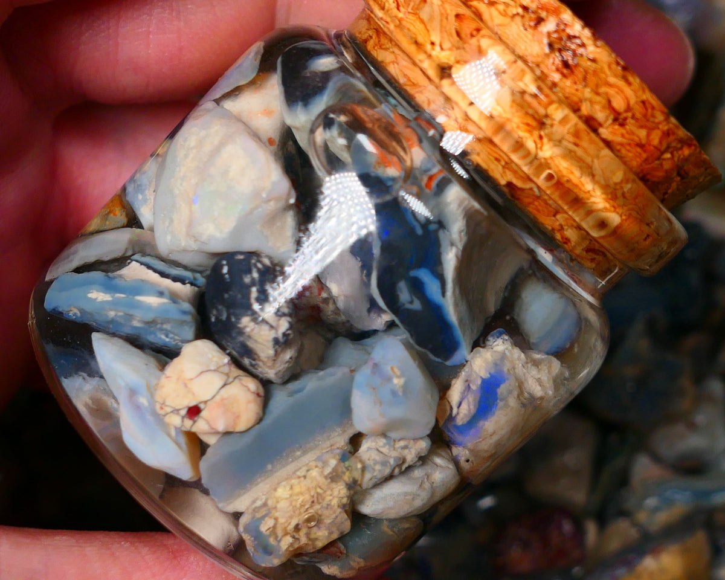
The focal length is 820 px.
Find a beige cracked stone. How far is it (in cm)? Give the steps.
Location: (301, 510)
Endpoints: (251, 552), (358, 464)
Size in pixels = sqrt((358 - 251)^2 + (552 - 464)^2) = 139 px
Real size: about 1.7 cm
Distance from the camera = focal length * real size / size in pixels = 820 * 1.7 / 139 = 10.0 cm
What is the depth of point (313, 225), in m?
0.10
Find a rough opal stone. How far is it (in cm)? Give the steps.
Location: (222, 191)
Endpoints: (178, 132), (281, 261)
Size in pixels = sqrt((281 - 178)^2 + (261 - 132)^2) = 165 px
Real size: about 2.0 cm
Distance from the camera = focal length * real size / size in pixels = 820 * 2.0 / 165 = 9.9 cm
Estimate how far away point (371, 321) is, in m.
0.10
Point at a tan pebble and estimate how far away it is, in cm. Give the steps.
Location: (208, 392)
Endpoints: (162, 376), (261, 411)
Size in pixels = sqrt((261 - 162)^2 + (411 - 376)^2) = 105 px
Real size: about 1.3 cm
Distance from the camera = focal length * real size / size in pixels = 820 * 1.3 / 105 = 10.2 cm
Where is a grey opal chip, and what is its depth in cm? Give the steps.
Location: (280, 438)
Endpoints: (212, 494), (351, 380)
Size in pixels = sqrt((351 - 212)^2 + (494 - 380)^2) = 180 px
Real size: about 2.2 cm
Distance from the camera = focal length * real size / size in pixels = 820 * 2.2 / 180 = 10.0 cm
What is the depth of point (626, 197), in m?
0.10
